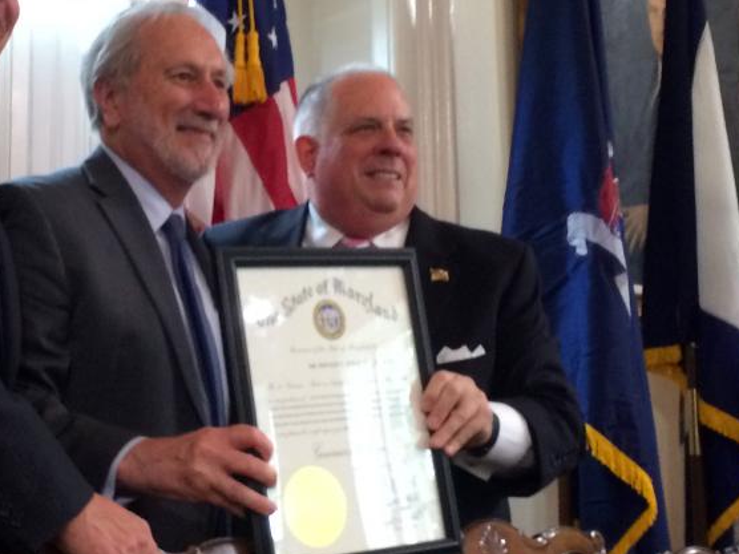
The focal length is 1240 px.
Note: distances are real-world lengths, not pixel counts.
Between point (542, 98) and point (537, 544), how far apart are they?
1800 millimetres

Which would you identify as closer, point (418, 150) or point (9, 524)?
point (9, 524)

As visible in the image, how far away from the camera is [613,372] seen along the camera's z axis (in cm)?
311

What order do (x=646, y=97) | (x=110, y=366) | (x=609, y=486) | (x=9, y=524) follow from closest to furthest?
(x=9, y=524) → (x=110, y=366) → (x=609, y=486) → (x=646, y=97)

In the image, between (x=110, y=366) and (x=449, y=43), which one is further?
(x=449, y=43)

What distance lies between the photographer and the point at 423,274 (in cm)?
208

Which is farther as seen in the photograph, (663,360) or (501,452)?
(663,360)

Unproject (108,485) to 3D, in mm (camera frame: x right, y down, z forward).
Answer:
(-314, 251, 1467)

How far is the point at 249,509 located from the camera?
137cm

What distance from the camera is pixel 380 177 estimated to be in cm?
218

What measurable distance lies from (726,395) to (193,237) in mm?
2033

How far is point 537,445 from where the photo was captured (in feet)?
6.18

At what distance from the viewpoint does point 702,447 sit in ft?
11.5

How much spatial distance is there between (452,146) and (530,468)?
5.12 feet

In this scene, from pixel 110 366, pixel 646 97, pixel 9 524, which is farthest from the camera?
pixel 646 97

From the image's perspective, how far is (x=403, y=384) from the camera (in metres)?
1.58

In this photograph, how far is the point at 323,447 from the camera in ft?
4.82

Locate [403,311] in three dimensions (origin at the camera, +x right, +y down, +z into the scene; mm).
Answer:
(44, 45, 1603)

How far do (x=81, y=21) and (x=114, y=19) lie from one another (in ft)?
2.91

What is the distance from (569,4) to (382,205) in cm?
141

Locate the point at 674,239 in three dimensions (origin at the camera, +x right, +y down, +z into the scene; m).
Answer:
(0.88, -0.11, 3.64)

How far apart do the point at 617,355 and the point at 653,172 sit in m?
0.79

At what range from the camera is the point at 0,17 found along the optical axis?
1673 millimetres
